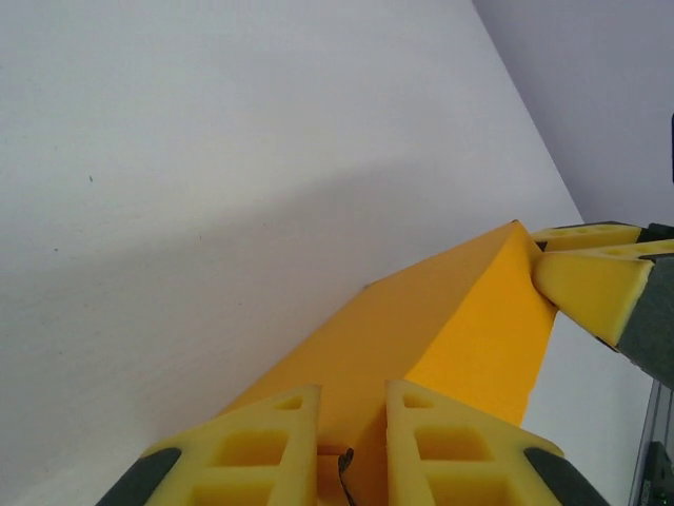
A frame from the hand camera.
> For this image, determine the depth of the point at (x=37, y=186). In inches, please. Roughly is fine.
Approximately 6 in
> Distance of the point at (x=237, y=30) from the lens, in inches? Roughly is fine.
Approximately 10 in
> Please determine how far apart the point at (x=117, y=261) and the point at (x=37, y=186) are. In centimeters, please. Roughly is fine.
Approximately 4 cm
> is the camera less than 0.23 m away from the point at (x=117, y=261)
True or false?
True
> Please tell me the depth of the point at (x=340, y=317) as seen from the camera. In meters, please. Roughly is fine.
Approximately 0.21 m
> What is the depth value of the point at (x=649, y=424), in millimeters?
Approximately 493 mm
